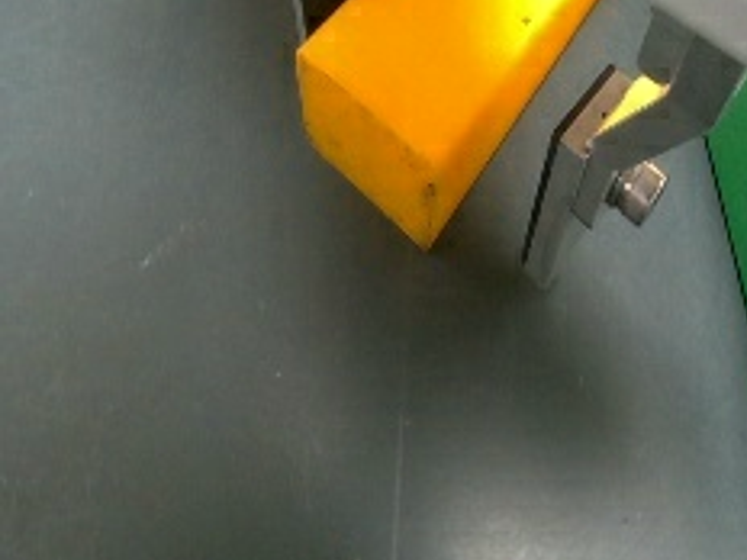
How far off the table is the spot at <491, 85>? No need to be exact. 31 millimeters
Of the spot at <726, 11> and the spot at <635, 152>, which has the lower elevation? the spot at <635, 152>
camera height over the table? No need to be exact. 131 millimeters
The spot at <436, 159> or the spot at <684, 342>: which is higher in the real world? the spot at <436, 159>
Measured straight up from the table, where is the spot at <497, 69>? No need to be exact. 32 millimeters
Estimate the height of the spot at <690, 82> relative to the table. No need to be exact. 66 millimeters
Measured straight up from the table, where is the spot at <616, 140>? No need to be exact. 48 millimeters
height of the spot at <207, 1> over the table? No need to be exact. 0 millimeters
